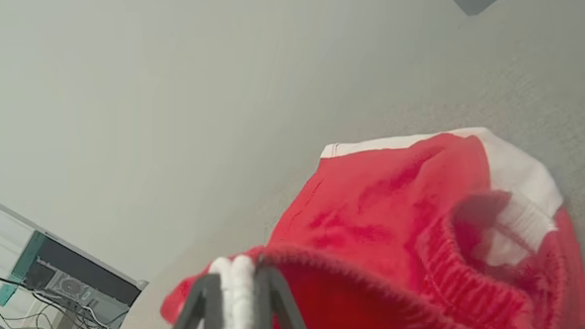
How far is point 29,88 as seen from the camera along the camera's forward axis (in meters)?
0.697

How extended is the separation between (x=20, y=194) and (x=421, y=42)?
758 mm

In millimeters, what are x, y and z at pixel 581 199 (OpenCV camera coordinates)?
(120, 15, 217)

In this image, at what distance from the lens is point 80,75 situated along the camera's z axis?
2.225 feet

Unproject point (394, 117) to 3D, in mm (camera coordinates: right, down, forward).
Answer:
(84, -39, 428)

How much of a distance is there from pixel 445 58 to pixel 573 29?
135 mm

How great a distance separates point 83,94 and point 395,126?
49.3 centimetres

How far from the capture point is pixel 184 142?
75.2 centimetres

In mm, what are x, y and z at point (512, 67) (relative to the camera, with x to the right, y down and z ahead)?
(137, -60, 328)

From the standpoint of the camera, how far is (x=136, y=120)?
72.8 centimetres

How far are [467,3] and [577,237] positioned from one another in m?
0.412

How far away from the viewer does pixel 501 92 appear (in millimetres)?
318

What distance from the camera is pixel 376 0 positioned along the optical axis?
1.902ft

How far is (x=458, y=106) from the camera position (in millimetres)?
350

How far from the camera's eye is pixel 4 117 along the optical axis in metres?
0.740

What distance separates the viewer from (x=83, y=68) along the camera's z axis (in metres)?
0.670
